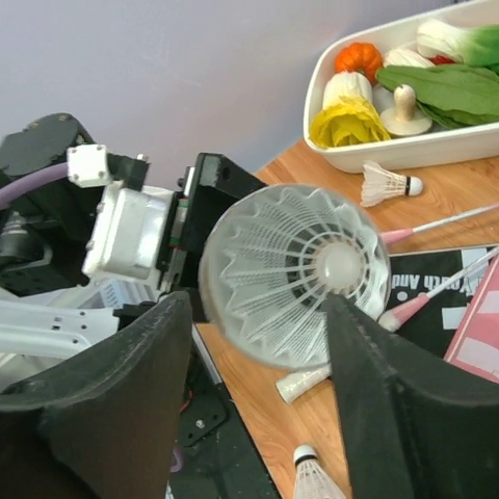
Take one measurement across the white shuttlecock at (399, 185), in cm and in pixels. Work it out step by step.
Physical span ≈ 8.1 cm
Endpoints: (363, 183), (422, 187)
Span in pixels = √((422 − 363)² + (187 − 183)²) = 59 px
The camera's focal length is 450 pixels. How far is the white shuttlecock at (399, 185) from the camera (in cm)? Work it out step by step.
Distance = focal length × physical span / span in pixels = 450 × 8.1 / 59 = 61.8 cm
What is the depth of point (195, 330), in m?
0.671
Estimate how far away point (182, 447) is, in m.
0.569
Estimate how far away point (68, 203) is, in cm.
29.1
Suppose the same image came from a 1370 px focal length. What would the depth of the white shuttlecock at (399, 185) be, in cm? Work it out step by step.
Distance = focal length × physical span / span in pixels = 1370 × 8.1 / 59 = 188.1 cm
